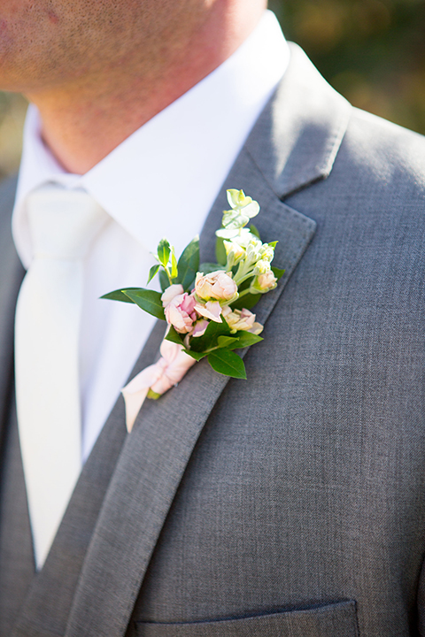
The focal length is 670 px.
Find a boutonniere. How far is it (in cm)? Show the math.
Pixel: (204, 303)
Edges: (128, 430), (258, 203)
Apparent span = √((258 - 128)² + (430 - 203)²) = 262 px
Actual span ≈ 11.3 cm
Depth = focal length × actual span / apparent span = 670 × 11.3 / 262 = 28.9 cm
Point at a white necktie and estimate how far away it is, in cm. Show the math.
Pixel: (52, 354)
Edges: (39, 566), (60, 189)
Apparent span = √((60 - 39)² + (566 - 189)²) = 378 px
Actual span ≈ 20.3 cm
Depth = focal length × actual span / apparent span = 670 × 20.3 / 378 = 36.0 cm
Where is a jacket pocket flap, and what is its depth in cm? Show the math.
Pixel: (266, 625)
Edges: (137, 633), (355, 620)
Apparent span = √((355 - 137)² + (633 - 620)²) = 218 px
Actual span ≈ 9.3 cm
Depth = focal length × actual span / apparent span = 670 × 9.3 / 218 = 28.6 cm
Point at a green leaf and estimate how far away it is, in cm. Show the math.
Pixel: (189, 264)
Edges: (184, 290), (196, 236)
Apparent span = √((196 - 184)² + (290 - 236)²) = 55 px
Actual span ≈ 2.5 cm
Depth = focal length × actual span / apparent span = 670 × 2.5 / 55 = 30.5 cm
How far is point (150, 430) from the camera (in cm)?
30.9
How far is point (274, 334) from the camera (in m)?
0.303
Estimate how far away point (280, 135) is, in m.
0.330
